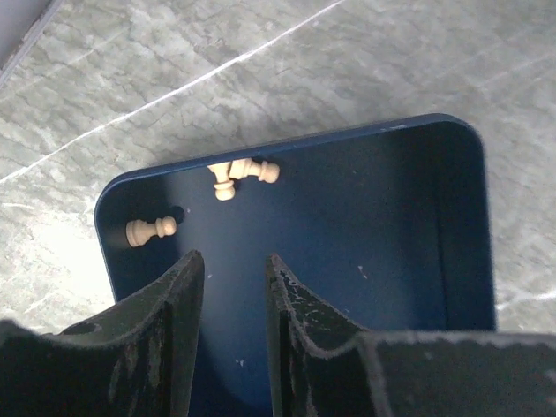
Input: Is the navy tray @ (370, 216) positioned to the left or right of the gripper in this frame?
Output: right
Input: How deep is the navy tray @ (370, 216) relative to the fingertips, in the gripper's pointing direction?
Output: 6.7 cm
